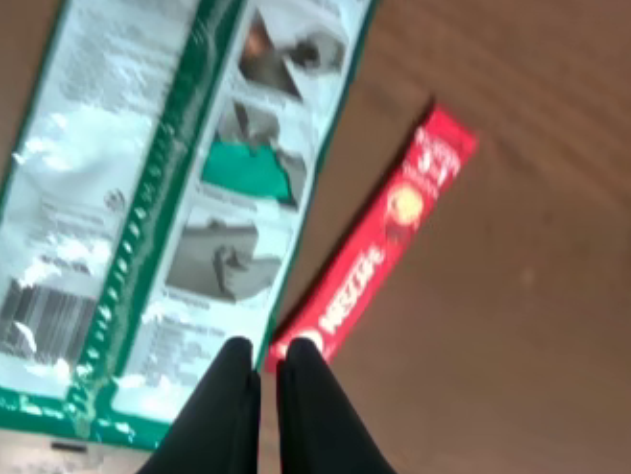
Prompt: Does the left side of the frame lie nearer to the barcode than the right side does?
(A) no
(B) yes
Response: (B) yes

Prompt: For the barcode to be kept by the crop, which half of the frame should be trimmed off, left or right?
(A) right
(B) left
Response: (A) right

